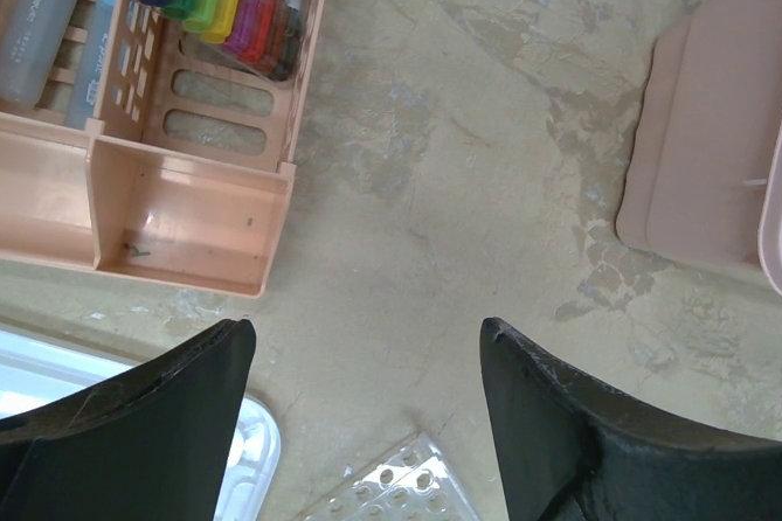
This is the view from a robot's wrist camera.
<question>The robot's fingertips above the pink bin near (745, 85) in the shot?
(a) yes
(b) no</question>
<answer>(b) no</answer>
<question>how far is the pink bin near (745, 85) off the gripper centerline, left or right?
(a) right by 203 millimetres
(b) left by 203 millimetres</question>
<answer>(a) right by 203 millimetres</answer>
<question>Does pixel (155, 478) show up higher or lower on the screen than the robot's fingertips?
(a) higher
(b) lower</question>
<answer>(b) lower</answer>
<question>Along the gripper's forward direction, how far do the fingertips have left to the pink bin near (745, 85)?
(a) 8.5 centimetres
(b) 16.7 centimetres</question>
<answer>(b) 16.7 centimetres</answer>
